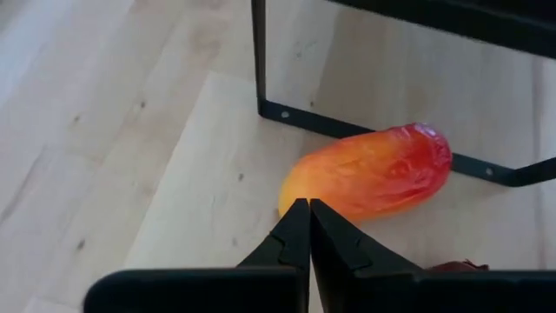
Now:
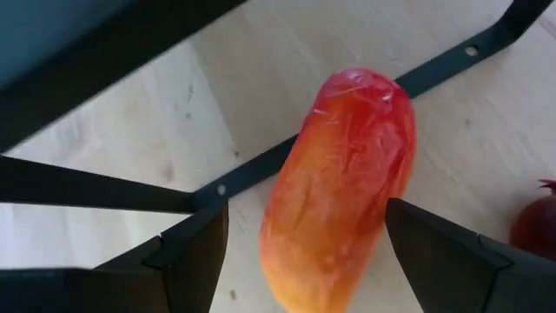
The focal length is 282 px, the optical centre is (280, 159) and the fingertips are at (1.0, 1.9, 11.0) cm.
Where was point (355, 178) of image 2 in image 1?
[391, 177]
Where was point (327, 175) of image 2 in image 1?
[380, 162]
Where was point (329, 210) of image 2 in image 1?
[363, 177]
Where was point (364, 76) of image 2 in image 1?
[440, 138]
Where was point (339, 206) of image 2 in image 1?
[370, 180]
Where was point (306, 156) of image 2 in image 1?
[376, 143]
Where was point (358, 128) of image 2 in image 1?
[416, 156]
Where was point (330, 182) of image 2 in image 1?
[378, 166]
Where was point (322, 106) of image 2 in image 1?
[409, 130]
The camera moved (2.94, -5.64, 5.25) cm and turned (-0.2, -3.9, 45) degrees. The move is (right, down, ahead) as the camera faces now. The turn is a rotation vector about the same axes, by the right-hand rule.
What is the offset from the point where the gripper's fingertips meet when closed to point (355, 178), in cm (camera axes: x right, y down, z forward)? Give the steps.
In image 1: (391, 177)
Lens distortion: small
Corrected for the turn = (391, 177) rotated by (0.2, 3.9, -45) degrees = (391, 83)
Shift in y = 83 - 178 = -95 px
Pixels from centre = 83 - 159 = -76 px
Depth = (focal length × move down - pixels from centre × move ahead) / shift = (282 × (-5.64) - (-76) × 5.25) / (-95) = (-1590.48 - (-399)) / (-95) = -1191.48 / (-95) = 12.5 cm
Right of the camera = (x - centre x) × depth / focal length = (355 - 280) × 12.5 / 282 = 3.3 cm
Down from the camera = (y - centre y) × depth / focal length = (178 - 159) × 12.5 / 282 = 0.8 cm
From the fingertips = (right, down, depth) - fingertips = (3.3, 0.8, 12.5) - (1.0, 1.9, 11.0) = (2.3, -1.1, 1.5) cm
Between the fingers? no
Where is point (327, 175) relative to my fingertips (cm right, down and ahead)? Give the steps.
In image 1: (380, 162)
Lens distortion: small
Corrected for the turn = (380, 162) rotated by (0.2, 3.9, -45) degrees = (372, 81)
Shift in y = 81 - 175 = -94 px
Pixels from centre = 81 - 159 = -78 px
Depth = (focal length × move down - pixels from centre × move ahead) / shift = (282 × (-5.64) - (-78) × 5.25) / (-94) = (-1590.48 - (-409.5)) / (-94) = -1180.98 / (-94) = 12.6 cm
Right of the camera = (x - centre x) × depth / focal length = (327 - 280) × 12.6 / 282 = 2.1 cm
Down from the camera = (y - centre y) × depth / focal length = (175 - 159) × 12.6 / 282 = 0.7 cm
From the fingertips = (right, down, depth) - fingertips = (2.1, 0.7, 12.6) - (1.0, 1.9, 11.0) = (1.1, -1.2, 1.6) cm
Between the fingers? no
